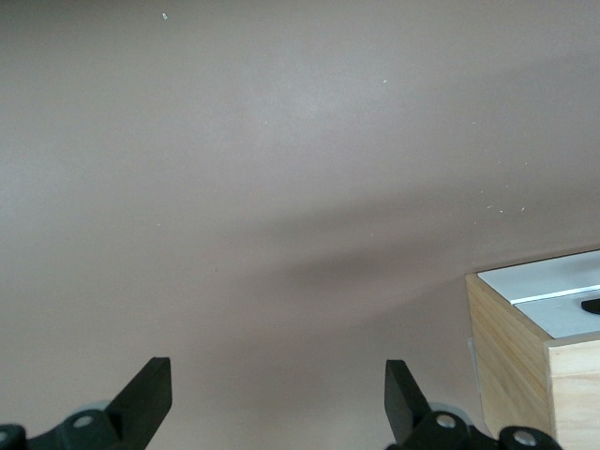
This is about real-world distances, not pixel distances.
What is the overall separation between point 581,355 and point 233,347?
446 millimetres

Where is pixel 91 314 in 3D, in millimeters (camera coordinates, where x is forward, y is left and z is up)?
(579, 340, -137)

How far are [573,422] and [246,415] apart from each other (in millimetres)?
457

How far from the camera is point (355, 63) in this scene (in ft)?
1.551

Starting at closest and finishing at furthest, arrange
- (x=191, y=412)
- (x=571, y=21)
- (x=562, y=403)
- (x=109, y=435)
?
1. (x=109, y=435)
2. (x=562, y=403)
3. (x=571, y=21)
4. (x=191, y=412)

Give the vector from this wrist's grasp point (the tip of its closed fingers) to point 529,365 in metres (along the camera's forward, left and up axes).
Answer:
(0.215, -0.249, -0.081)

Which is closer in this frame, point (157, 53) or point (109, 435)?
point (109, 435)

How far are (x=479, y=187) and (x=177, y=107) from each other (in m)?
0.431

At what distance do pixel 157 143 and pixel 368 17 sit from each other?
32.9 centimetres

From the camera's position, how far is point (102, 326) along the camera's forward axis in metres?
0.582

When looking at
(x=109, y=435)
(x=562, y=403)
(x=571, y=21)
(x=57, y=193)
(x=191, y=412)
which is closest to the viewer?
(x=109, y=435)

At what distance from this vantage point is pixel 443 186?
1.647 feet

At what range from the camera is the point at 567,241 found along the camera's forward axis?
0.510 meters

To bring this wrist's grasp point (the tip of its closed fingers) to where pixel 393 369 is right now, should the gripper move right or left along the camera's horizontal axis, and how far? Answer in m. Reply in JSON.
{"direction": "right", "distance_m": 0.045}

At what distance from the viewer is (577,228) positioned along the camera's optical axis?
505mm

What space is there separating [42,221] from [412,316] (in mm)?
580

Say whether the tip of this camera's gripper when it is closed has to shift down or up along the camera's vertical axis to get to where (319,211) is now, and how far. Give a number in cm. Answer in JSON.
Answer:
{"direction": "up", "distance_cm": 8.7}

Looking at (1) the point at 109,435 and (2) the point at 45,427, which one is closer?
(1) the point at 109,435

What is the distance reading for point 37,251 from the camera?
0.560 m

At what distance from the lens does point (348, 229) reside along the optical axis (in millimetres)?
524

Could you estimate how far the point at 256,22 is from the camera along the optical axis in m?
0.468

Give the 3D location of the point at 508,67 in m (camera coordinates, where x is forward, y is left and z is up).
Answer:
(0.463, -0.264, 0.208)

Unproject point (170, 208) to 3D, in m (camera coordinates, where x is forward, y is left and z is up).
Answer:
(0.532, 0.195, 0.030)

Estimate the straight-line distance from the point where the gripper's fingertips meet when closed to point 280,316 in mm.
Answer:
403

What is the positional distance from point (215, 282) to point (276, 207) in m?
0.151

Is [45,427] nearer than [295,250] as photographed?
No

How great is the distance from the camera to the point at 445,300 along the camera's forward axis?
54.0 cm
